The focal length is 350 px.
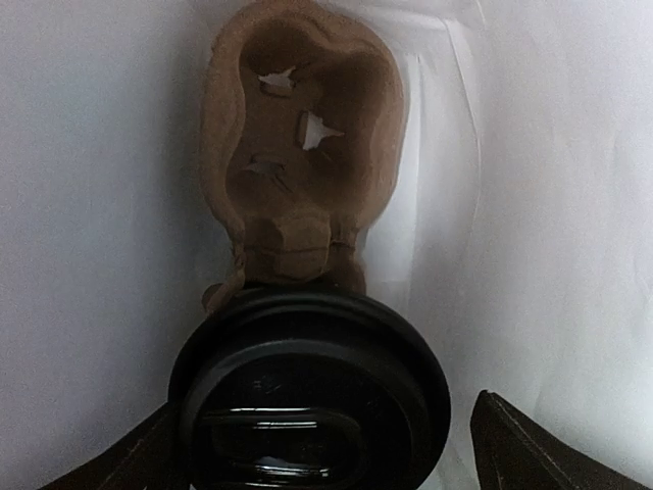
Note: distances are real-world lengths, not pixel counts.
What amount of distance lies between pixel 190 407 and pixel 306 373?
3.3cm

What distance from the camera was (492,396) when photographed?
87 millimetres

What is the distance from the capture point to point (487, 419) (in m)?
0.088

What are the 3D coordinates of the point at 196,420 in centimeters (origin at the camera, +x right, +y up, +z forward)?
(-3.4, -4.6, 7.8)

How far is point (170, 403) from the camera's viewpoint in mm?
87

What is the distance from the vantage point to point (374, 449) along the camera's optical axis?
84 mm

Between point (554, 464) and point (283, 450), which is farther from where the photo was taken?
point (283, 450)

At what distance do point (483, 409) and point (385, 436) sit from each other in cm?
3.3

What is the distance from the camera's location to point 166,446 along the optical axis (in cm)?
7.9

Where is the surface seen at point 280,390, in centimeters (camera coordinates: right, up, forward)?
(-1.2, -3.6, 8.0)

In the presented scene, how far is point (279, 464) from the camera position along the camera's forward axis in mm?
84

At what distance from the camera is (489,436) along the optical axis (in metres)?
0.085

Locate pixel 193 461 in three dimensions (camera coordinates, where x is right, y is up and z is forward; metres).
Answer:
(-0.037, -0.061, 0.078)

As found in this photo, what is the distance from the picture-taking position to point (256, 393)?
0.261ft

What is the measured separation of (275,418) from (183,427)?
2.5 centimetres

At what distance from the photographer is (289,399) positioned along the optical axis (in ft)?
0.263

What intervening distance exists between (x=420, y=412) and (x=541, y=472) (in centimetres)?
3.6

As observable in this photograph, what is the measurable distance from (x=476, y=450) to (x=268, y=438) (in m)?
0.068

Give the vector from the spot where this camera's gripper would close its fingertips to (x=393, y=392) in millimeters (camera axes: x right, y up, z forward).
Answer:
(15, 15, -12)

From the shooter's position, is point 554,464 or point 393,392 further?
point 393,392

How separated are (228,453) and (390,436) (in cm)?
4.5

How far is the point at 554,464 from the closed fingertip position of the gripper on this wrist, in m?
0.062
